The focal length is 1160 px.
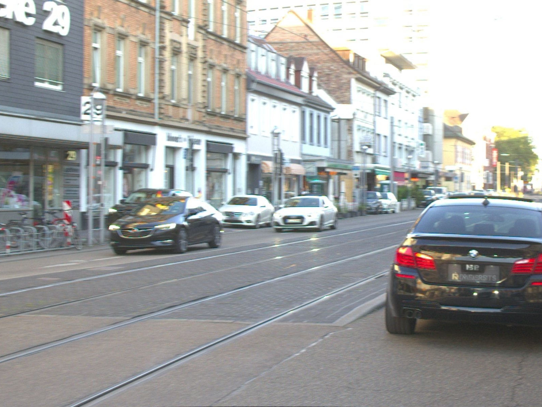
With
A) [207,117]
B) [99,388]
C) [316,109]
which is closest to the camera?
[99,388]

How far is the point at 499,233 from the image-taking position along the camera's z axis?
10731 mm

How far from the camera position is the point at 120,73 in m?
44.1

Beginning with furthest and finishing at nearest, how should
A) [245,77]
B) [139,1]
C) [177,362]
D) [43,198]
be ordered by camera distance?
[245,77], [139,1], [43,198], [177,362]

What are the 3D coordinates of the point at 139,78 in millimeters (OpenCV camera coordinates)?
(-5209, -4915, 45979)

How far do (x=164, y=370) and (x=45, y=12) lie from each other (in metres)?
29.6

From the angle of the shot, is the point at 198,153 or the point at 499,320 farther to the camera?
the point at 198,153

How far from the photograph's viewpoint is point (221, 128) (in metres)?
55.2

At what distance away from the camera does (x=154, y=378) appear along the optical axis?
941 centimetres

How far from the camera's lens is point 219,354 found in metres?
10.6

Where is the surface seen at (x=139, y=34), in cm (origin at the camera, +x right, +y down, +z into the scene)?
(-520, -664, 4596)

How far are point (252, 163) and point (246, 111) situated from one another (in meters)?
2.77

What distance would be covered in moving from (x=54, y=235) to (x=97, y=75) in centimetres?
1202

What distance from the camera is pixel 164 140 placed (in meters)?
48.1

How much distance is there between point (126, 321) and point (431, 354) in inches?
151

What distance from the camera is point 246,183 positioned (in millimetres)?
61518

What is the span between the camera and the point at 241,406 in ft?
26.7

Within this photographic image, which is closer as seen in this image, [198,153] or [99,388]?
[99,388]

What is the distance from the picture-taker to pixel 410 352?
1113cm

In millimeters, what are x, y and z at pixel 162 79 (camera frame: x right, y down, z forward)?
(-4528, -5157, 48527)

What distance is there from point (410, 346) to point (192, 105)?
4056 centimetres

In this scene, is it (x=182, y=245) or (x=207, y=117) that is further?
(x=207, y=117)

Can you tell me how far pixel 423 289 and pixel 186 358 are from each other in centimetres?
231
